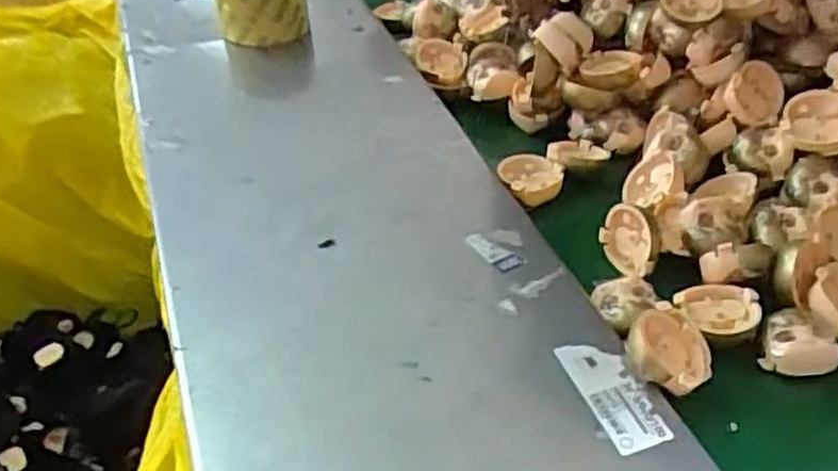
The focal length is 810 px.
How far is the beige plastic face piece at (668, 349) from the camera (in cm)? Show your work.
Edges: (635, 318), (702, 385)
Actual size ≈ 5.4 cm
Size in the image = √((702 − 635)² + (385 − 318)²) = 95 px
Depth = focal length × actual size / size in the image = 810 × 5.4 / 95 = 46.0 cm
